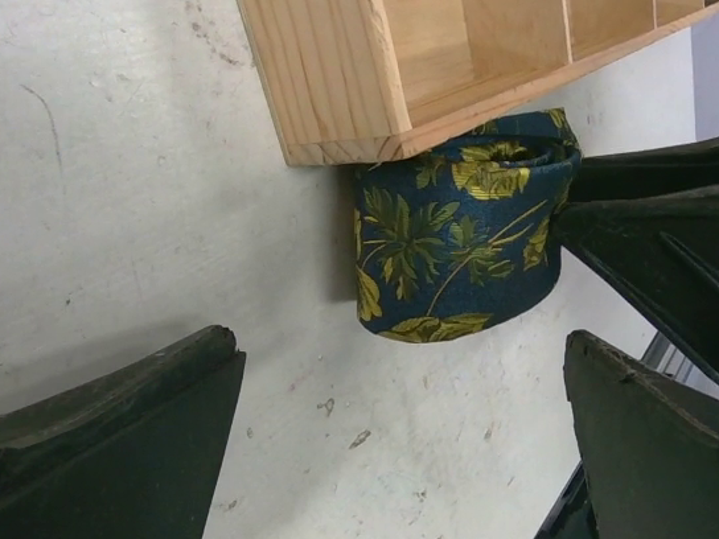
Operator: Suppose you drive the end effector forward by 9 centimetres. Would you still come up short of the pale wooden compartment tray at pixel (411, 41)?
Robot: Yes.
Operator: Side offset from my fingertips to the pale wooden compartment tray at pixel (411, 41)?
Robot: Around 0.1 centimetres to the right.
